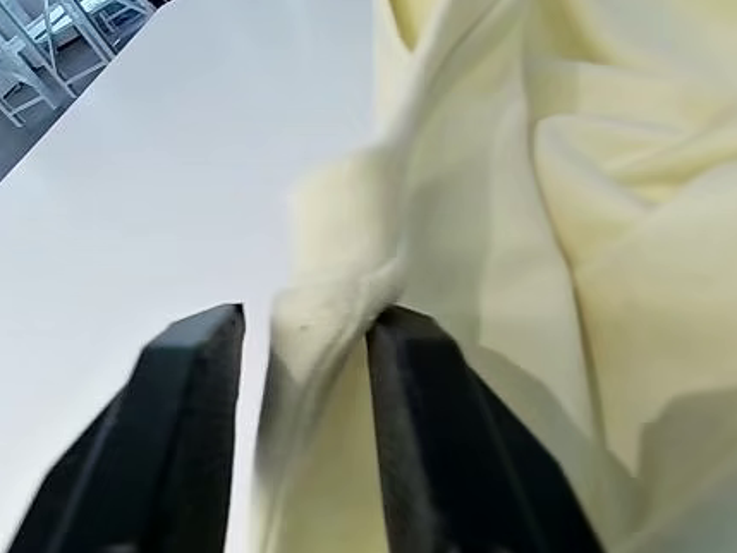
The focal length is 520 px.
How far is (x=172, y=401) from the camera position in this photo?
64 mm

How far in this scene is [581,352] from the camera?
4.75 inches

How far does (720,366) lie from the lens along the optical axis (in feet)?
0.38

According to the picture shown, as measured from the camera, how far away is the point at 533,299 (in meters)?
0.13

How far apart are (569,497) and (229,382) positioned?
0.154 feet

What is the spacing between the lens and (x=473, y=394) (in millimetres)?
67

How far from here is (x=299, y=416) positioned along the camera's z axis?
0.08 m

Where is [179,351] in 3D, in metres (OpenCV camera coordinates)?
(-0.026, 0.010, 0.071)

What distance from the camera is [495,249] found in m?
0.13

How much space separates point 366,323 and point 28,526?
0.05 m

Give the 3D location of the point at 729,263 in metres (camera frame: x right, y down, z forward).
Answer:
(0.086, -0.003, 0.129)

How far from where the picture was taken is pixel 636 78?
0.19m

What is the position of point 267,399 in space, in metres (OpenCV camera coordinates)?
(-0.017, 0.020, 0.083)

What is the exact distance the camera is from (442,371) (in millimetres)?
69
